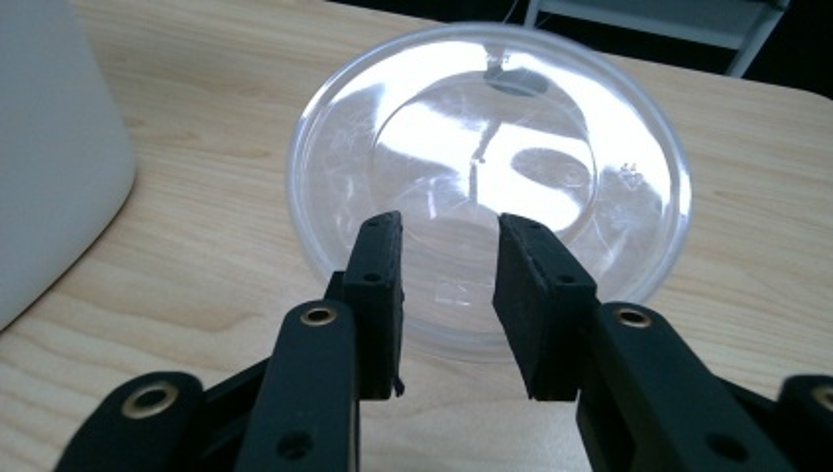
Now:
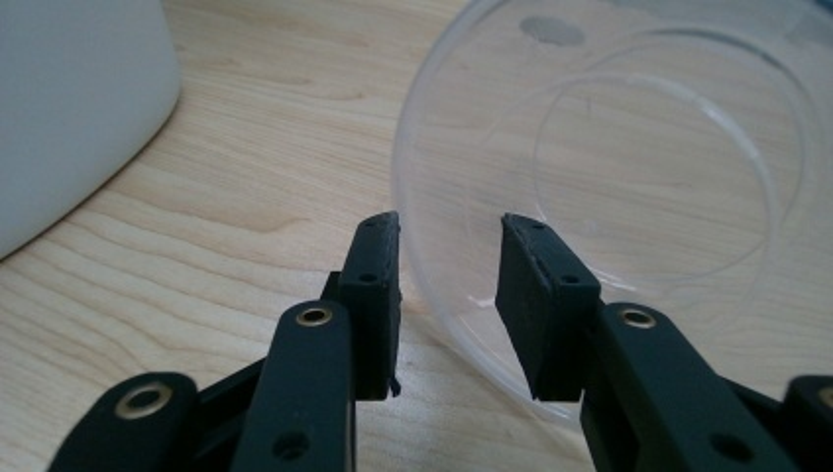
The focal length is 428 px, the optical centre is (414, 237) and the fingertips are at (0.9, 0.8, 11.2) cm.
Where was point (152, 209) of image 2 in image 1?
[100, 312]
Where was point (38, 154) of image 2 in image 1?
out of view
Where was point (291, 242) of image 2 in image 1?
[242, 342]
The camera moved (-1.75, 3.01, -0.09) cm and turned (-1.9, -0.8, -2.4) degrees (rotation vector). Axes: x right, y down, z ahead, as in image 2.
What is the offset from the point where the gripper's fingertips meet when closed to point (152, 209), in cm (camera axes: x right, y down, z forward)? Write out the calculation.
Match in image 1: (100, 312)
Lens distortion: small
Corrected for the turn = (100, 312) rotated by (1.9, 0.8, 2.4) degrees = (108, 284)
Shift in y = 284 - 209 = 75 px
Pixels from centre = 284 - 237 = 47 px
Depth = (focal length × move down - pixels from centre × move ahead) / shift = (428 × 3.01 - 47 × (-0.09)) / 75 = (1288.28 - (-4.23)) / 75 = 1292.51 / 75 = 17.2 cm
Right of the camera ≈ -10.7 cm
Down from the camera ≈ -1.1 cm
Offset = (right, down, depth) - fingertips = (-10.7, -1.1, 17.2) - (0.9, 0.8, 11.2) = (-11.6, -1.9, 6.0) cm
Between the fingers? no
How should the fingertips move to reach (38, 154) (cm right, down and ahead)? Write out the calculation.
Match in image 1: out of view, so can't triangulate
Depth ≈ 14.5 cm
Right of the camera ≈ -12.9 cm
Down from the camera ≈ -2.8 cm
Offset = (right, down, depth) - fingertips = (-12.9, -2.8, 14.5) - (0.9, 0.8, 11.2) = (-13.8, -3.6, 3.3) cm
Between the fingers? no
